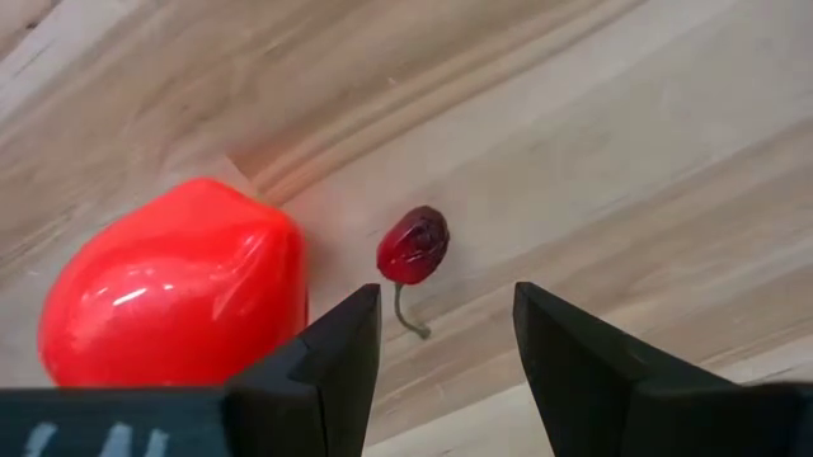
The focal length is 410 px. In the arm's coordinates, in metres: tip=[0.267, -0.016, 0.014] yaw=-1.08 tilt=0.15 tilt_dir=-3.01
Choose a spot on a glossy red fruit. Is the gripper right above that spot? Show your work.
Glossy red fruit: at (172, 298)
Going straight down, the gripper lands at: (450, 247)
Error right in the image ≈ -0.060 m
Error up in the image ≈ 0.016 m (as if seen from straight overhead; perspective puts the point's pixel below the landing spot)
Image right, in the arm's axes = (cos(yaw), sin(yaw)) = (cos(-1.08), sin(-1.08)) = (0.471, -0.882)
Image up, in the arm's axes = (-sin(yaw), cos(yaw)) = (0.882, 0.471)
Move = error right × image right + error up × image up = -0.060 × (0.471, -0.882) + 0.016 × (0.882, 0.471) = (-0.014, 0.060) m
Goal = tip + move = (0.267, -0.016) + (-0.014, 0.060) = (0.253, 0.044) m
Distance to move = √((-0.014)² + 0.060²) = 0.062 m
Lined up (within 0.02 m)? 0.062 ≥ 0.02, so no
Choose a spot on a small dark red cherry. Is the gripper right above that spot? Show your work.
Small dark red cherry: at (413, 245)
Going straight down, the gripper lands at: (450, 247)
Error right in the image ≈ -0.011 m
Error up in the image ≈ 0.011 m
Image right, in the arm's axes = (cos(yaw), sin(yaw)) = (cos(-1.08), sin(-1.08)) = (0.471, -0.882)
Image up, in the arm's axes = (-sin(yaw), cos(yaw)) = (0.882, 0.471)
Move = error right × image right + error up × image up = -0.011 × (0.471, -0.882) + 0.011 × (0.882, 0.471) = (0.005, 0.015) m
Goal = tip + move = (0.267, -0.016) + (0.005, 0.015) = (0.272, -0.001) m
Distance to move = √(0.005² + 0.015²) = 0.016 m
Lined up (within 0.02 m)? 0.016 < 0.02, so yes
